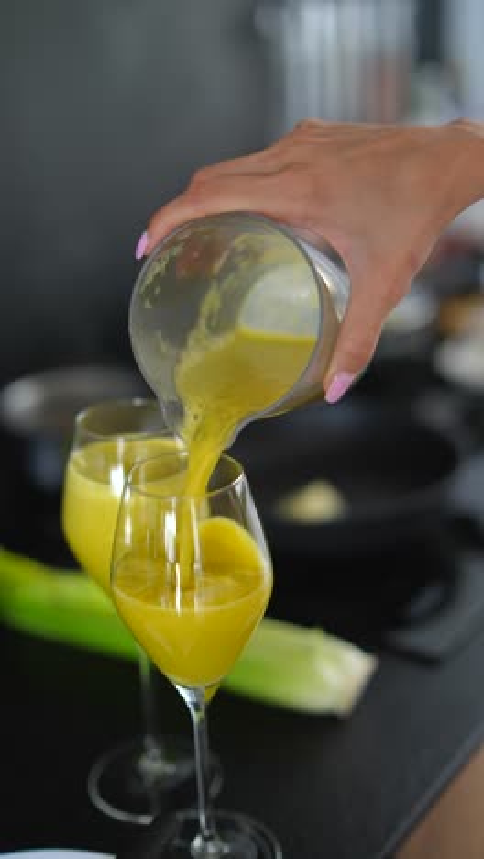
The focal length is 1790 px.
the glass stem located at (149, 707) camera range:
92.1 cm
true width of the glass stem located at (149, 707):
0.7 cm
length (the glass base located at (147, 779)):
6.7 cm
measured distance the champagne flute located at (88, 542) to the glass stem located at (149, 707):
9.8 cm
